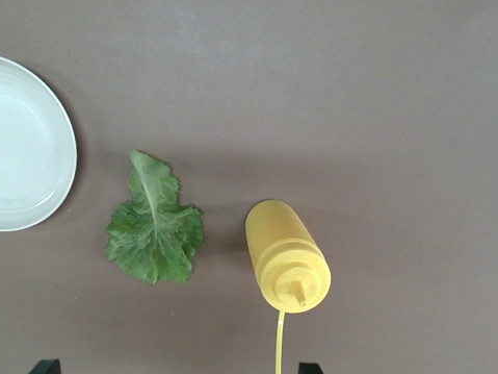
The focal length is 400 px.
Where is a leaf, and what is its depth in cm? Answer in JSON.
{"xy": [156, 233], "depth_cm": 48.7}
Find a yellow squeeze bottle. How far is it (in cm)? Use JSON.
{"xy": [292, 271], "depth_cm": 33.7}
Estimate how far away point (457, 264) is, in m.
0.516
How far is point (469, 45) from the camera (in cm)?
43.6
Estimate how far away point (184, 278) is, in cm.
50.5
